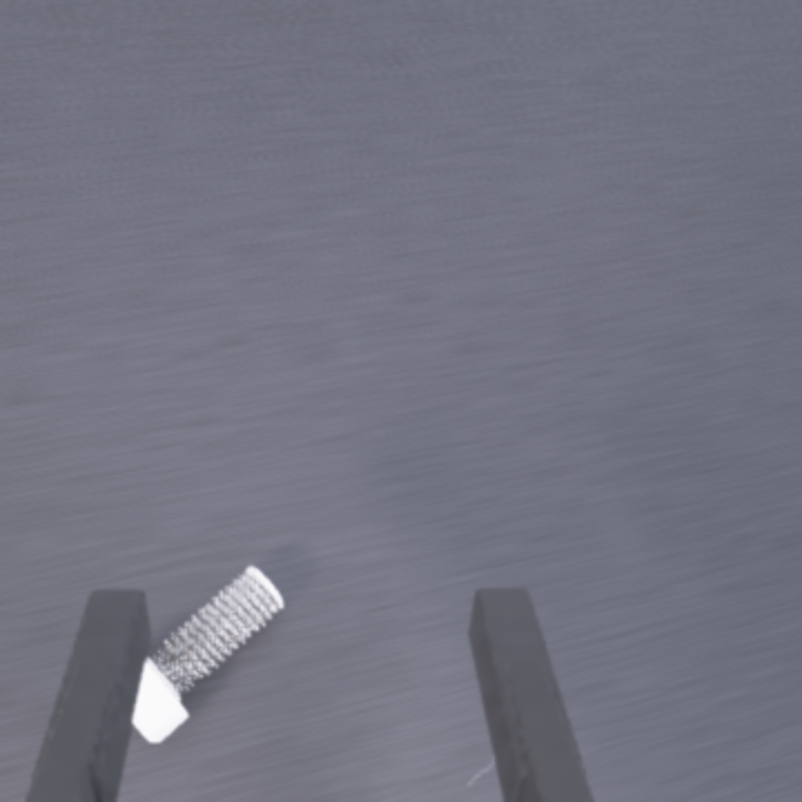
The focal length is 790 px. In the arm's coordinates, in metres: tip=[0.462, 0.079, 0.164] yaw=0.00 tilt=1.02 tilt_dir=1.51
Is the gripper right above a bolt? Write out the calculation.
Bolt: pixel (201, 649)
Where the gripper would land if lowered straight down: (278, 675)
Error right in the picture ≈ -0.023 m
Error up in the picture ≈ 0.005 m
Picture right, in the arm's axes = (cos(yaw), sin(yaw)) = (cos(0.00), sin(0.00)) = (1.000, 0.000)
Picture up, in the arm's axes = (-sin(yaw), cos(yaw)) = (0.000, 1.000)
Move = error right × picture right + error up × picture up = -0.023 × (1.000, 0.000) + 0.005 × (0.000, 1.000) = (-0.023, 0.005) m
Target = tip + move = (0.462, 0.079) + (-0.023, 0.005) = (0.439, 0.084) m
Length of the move = √((-0.023)² + 0.005²) = 0.024 m
Lined up (within 0.02 m)? 0.024 ≥ 0.02, so no
